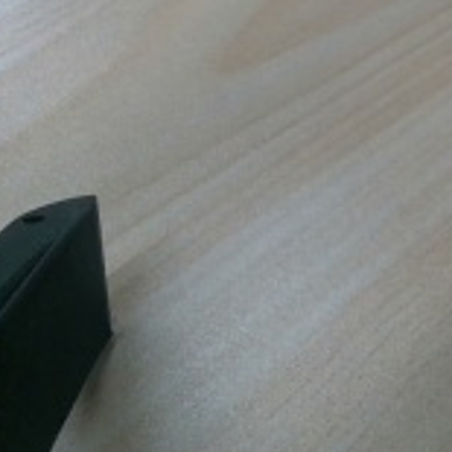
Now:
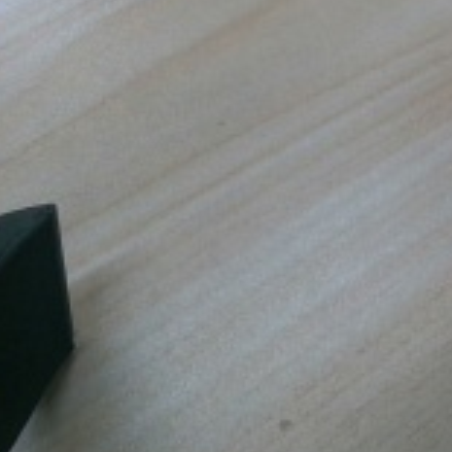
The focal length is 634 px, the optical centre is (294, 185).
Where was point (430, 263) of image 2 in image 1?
[243, 372]
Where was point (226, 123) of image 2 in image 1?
hidden
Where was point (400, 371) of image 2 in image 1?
out of view
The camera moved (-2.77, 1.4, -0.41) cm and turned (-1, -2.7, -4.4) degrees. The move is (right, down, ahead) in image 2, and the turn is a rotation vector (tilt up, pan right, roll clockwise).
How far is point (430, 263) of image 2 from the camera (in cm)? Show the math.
Match in image 1: (243, 372)
Lens distortion: small
Corrected for the turn = (243, 372) rotated by (1, 2.7, 4.4) degrees = (259, 356)
Parallax in x = 259 − 430 = -171 px
Pixels from centre = 259 − 294 = -35 px
Depth = (focal length × move right − pixels from centre × move ahead) ÷ parallax = (634 × (-2.77) − (-35) × (-0.41)) ÷ (-171) = (-1756.18 − 14.35) ÷ (-171) = -1770.53 ÷ (-171) = 10.4 cm
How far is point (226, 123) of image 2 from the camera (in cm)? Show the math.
Match in image 1: hidden, so can't triangulate
Depth by eye ≈ 11.6 cm
